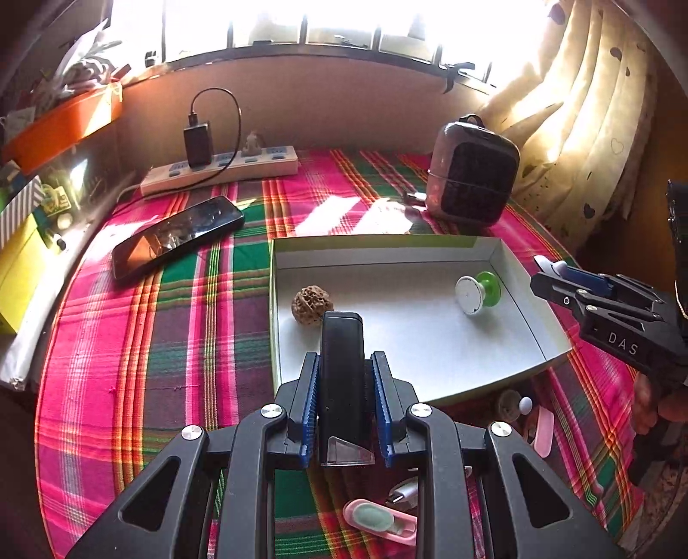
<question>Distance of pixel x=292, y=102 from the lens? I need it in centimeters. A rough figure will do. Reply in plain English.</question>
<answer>Looking through the camera, pixel x=292, y=102 is about 39 centimeters away.</answer>
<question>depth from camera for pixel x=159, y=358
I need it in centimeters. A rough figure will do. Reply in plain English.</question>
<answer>Pixel x=159, y=358 appears at a camera distance of 16 centimeters.</answer>
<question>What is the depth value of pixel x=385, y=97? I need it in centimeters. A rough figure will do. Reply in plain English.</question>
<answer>Measured from the camera, pixel x=385, y=97 is 41 centimeters away.</answer>
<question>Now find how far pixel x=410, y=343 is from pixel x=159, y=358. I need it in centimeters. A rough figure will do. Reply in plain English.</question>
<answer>In the real scene, pixel x=159, y=358 and pixel x=410, y=343 are separated by 19 centimeters, point to point.</answer>
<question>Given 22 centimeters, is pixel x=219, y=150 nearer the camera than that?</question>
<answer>Nope</answer>
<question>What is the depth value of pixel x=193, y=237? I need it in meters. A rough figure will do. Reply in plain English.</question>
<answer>Seen from the camera, pixel x=193, y=237 lies at a depth of 0.23 meters.</answer>
